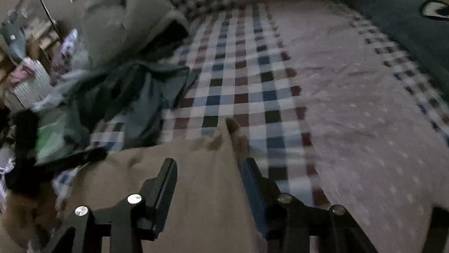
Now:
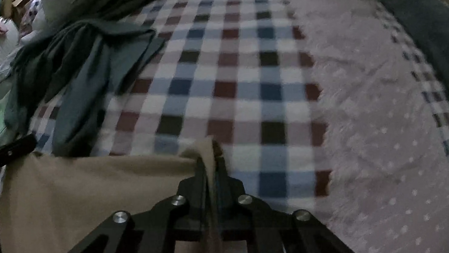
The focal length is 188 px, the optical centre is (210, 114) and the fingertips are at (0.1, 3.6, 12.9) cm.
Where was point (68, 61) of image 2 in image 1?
[128, 90]
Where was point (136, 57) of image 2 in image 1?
[181, 85]
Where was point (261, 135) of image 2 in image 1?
[266, 118]
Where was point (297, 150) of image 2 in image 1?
[288, 123]
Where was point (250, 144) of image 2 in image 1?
[259, 124]
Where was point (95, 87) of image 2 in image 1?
[155, 104]
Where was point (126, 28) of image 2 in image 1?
[167, 67]
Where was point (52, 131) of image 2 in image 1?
[118, 138]
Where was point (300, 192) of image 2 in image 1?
[292, 144]
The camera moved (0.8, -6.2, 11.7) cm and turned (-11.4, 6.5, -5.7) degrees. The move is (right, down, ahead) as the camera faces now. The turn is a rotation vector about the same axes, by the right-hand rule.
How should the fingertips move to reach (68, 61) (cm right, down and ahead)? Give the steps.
Same point in image 1: (128, 90)
Lens distortion: too large to triangulate
Depth ~ 22.1 cm
Right of the camera ~ -22.1 cm
Down from the camera ~ -8.2 cm
Offset = (right, down, depth) - fingertips = (-22.1, -8.2, 22.1) - (0.1, 3.6, 12.9) = (-22.2, -11.8, 9.2) cm
Is that point where the fingertips would close? no
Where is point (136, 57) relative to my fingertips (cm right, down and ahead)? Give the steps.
Same point in image 1: (181, 85)
Lens distortion: too large to triangulate
Depth ~ 23.4 cm
Right of the camera ~ -10.1 cm
Down from the camera ~ -7.7 cm
Offset = (right, down, depth) - fingertips = (-10.1, -7.7, 23.4) - (0.1, 3.6, 12.9) = (-10.2, -11.3, 10.5) cm
Is that point where the fingertips would close? no
